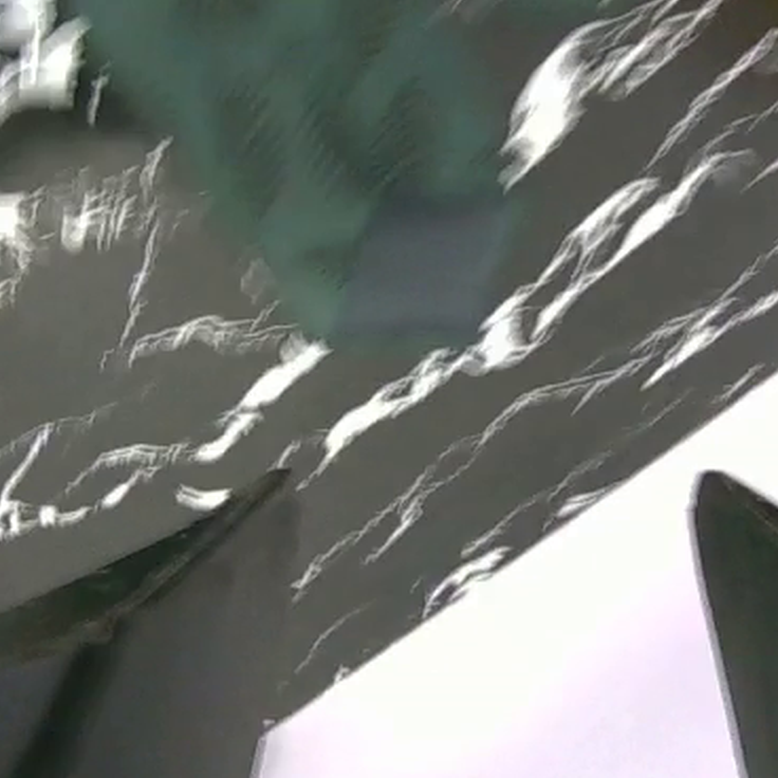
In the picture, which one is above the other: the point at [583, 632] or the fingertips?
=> the fingertips
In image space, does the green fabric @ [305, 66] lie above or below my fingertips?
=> above
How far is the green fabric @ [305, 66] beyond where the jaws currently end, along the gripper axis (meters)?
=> 0.107
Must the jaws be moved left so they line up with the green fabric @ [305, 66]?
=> yes
